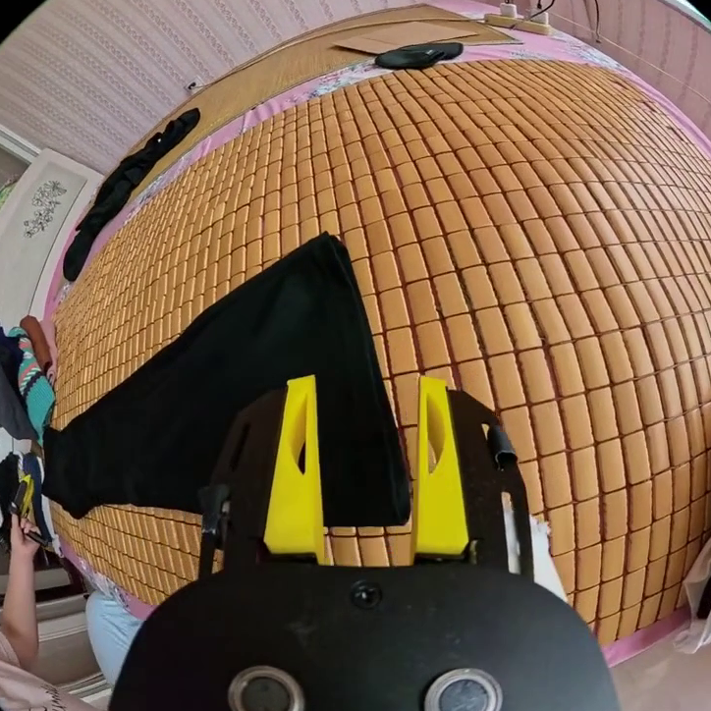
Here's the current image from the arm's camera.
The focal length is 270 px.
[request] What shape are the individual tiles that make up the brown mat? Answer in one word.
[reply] Rectangular
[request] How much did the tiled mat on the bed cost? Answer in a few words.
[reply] Can't tell from the photo.
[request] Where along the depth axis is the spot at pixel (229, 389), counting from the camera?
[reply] approximately 10.8 in
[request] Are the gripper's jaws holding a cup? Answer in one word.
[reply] No
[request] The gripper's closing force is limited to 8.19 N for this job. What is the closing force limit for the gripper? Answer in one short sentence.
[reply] The closing force limit is 8.19 N.
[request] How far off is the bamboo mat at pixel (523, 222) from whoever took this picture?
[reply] approximately 8.3 in
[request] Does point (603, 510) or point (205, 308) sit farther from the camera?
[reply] point (205, 308)
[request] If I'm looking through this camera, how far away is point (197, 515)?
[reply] approximately 10.3 in
